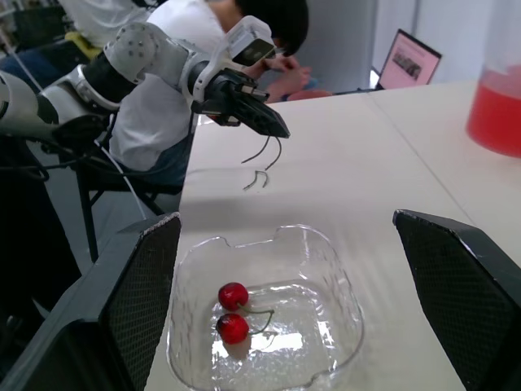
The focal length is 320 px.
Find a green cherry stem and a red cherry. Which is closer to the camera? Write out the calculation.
Green cherry stem: pixel (248, 311), depth ≈ 34.0 cm
Red cherry: pixel (232, 327), depth ≈ 30.2 cm
Comparison: 30.2 < 34.0
Closer: red cherry
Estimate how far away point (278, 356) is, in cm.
30.2
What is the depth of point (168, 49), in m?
0.386
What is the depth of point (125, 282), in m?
0.062
